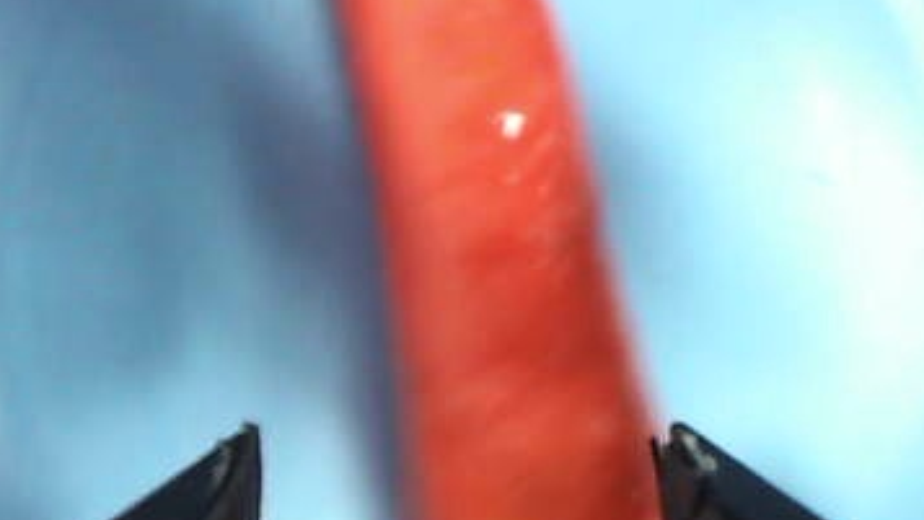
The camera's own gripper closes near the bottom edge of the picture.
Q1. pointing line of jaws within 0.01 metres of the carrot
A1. No.

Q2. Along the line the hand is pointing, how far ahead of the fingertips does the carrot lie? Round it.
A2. ~0.06 metres.

